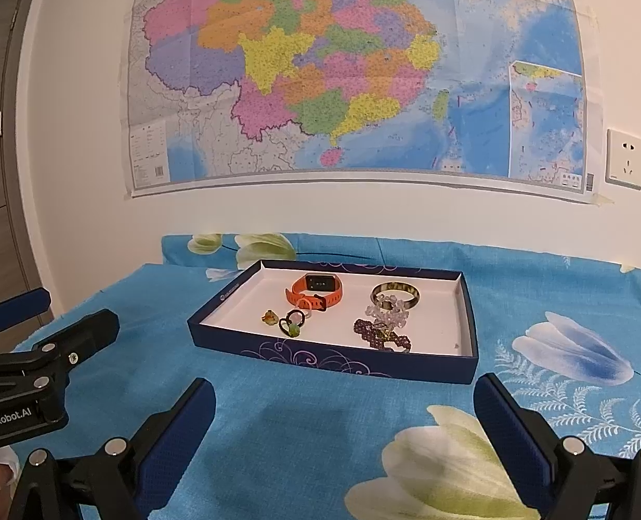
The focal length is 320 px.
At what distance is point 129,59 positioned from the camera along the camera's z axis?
0.547 metres

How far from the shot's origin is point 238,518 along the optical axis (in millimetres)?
147

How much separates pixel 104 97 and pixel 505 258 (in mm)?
957

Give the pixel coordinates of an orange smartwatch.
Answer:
(315, 291)

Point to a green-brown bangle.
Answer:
(396, 292)

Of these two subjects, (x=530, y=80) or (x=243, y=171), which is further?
(x=243, y=171)

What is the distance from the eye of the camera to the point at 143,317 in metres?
0.396

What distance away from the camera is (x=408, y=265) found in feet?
1.558

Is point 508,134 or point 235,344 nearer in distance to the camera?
point 235,344

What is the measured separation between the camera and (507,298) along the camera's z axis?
1.234 feet

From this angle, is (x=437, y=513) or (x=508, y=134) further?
(x=508, y=134)

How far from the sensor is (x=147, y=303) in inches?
17.12

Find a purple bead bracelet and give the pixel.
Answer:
[383,336]

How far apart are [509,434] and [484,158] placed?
0.443 meters

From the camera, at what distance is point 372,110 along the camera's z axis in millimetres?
444

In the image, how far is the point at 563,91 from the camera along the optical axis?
1.074 ft

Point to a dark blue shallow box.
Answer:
[336,353]

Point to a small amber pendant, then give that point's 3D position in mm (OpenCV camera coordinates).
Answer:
(270,317), at (-59, 66, 365)

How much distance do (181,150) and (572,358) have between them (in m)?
0.720

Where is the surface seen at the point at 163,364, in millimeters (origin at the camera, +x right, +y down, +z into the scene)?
(-171, 108, 301)

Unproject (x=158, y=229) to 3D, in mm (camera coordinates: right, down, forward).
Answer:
(-375, -77, 669)

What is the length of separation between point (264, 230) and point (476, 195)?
1.207 feet
